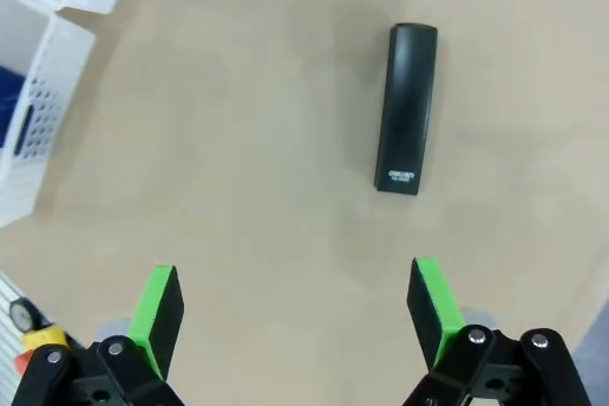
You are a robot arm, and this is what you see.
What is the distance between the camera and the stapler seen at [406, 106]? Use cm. Roughly 26.2 centimeters from the viewpoint.
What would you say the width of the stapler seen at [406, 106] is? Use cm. Just about 3.1 centimeters.
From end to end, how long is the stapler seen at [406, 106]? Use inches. 4.3 inches.
